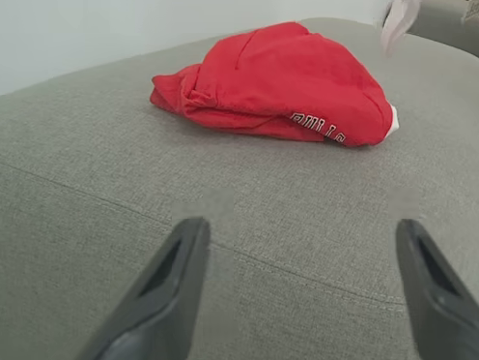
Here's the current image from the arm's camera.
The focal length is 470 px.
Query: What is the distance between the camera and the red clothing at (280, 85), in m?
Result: 0.439
